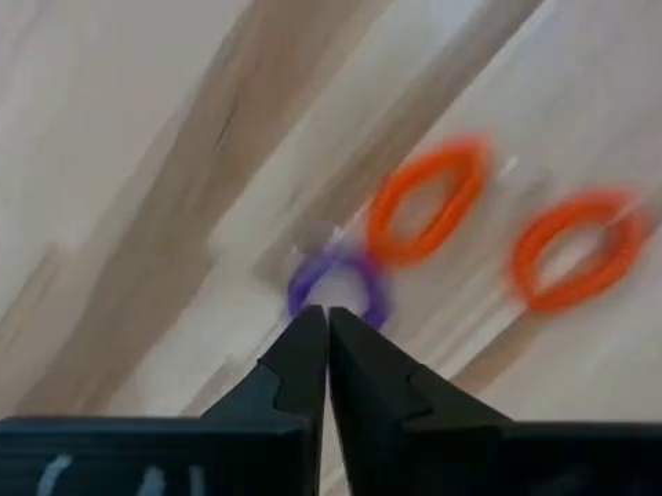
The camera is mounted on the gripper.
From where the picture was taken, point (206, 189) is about 188 mm away.
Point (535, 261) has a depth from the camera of 195 mm.
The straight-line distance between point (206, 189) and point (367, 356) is 132 mm.
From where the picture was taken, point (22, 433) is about 32 mm away.
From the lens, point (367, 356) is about 79 mm away.
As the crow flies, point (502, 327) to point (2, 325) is 237 mm.
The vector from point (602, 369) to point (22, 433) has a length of 233 mm.
